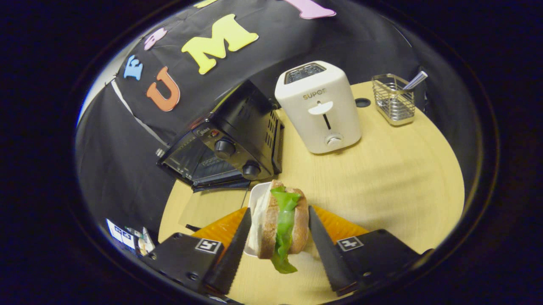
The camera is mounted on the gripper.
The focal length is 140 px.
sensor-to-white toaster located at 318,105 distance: 0.193 m
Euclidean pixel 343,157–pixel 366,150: 0.052 m
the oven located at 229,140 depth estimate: 0.202 m
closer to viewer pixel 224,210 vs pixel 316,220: pixel 316,220
